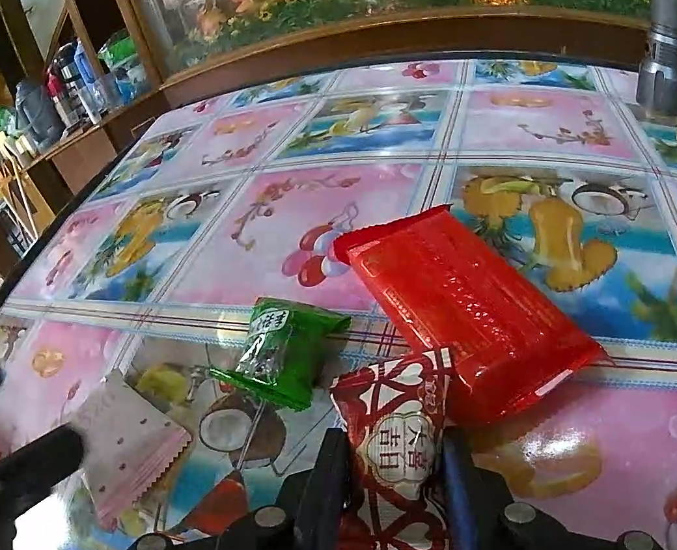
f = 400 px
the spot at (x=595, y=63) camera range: 34.5 centimeters
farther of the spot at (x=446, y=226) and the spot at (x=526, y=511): the spot at (x=446, y=226)
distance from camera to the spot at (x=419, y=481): 9.6 centimeters
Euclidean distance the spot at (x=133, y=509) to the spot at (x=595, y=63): 55.3 centimeters
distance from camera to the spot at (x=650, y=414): 10.2 centimeters
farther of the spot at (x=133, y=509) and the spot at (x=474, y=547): the spot at (x=133, y=509)
